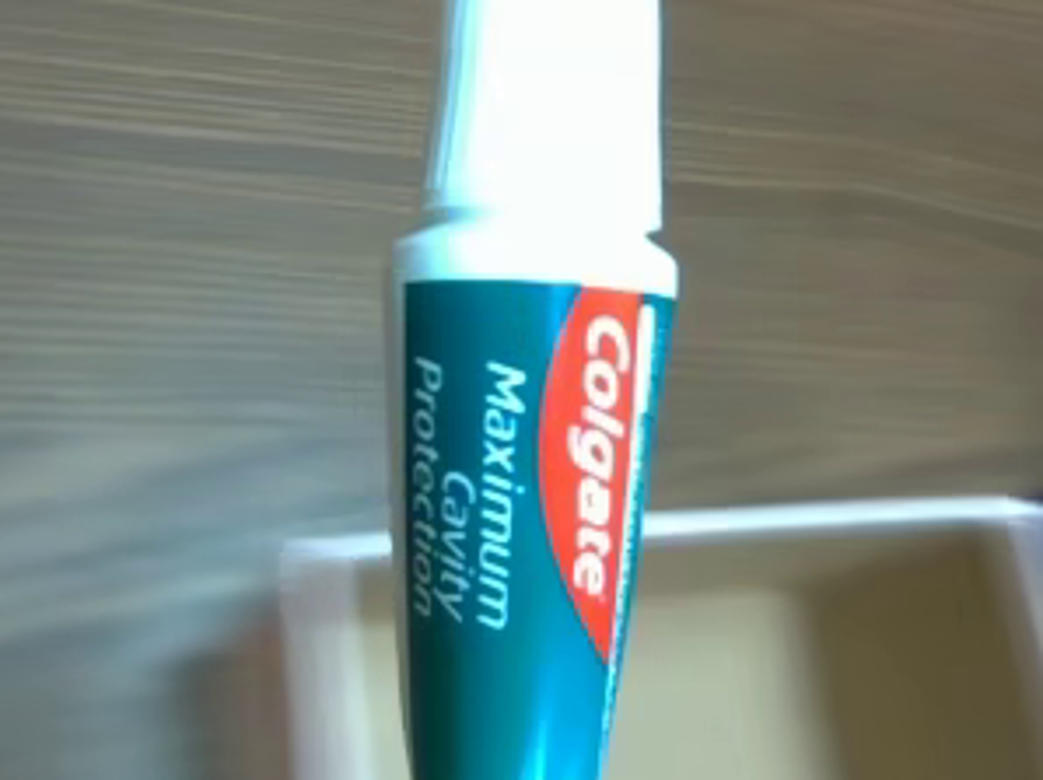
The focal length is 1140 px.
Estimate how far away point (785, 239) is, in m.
0.414
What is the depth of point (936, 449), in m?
0.412
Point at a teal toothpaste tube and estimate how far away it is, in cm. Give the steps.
Location: (530, 313)
Edges: (393, 512), (638, 523)
Apparent span = sqrt((638 - 393)^2 + (523 - 512)^2) = 245 px
Real span: about 1.7 cm
Depth = focal length * real span / apparent span = 1140 * 1.7 / 245 = 7.9 cm
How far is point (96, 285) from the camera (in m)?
0.312
